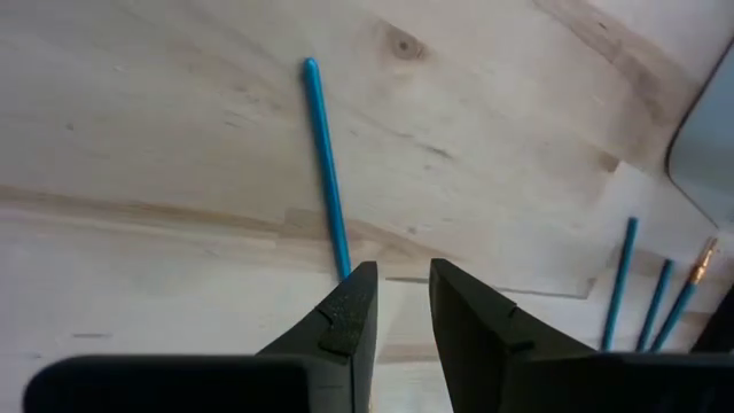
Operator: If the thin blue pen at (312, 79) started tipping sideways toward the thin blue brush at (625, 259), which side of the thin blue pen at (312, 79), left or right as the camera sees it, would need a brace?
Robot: right
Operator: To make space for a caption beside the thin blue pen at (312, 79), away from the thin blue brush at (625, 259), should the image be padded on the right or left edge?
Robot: left
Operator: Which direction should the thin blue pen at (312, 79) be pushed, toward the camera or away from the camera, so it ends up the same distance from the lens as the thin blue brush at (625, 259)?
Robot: away from the camera
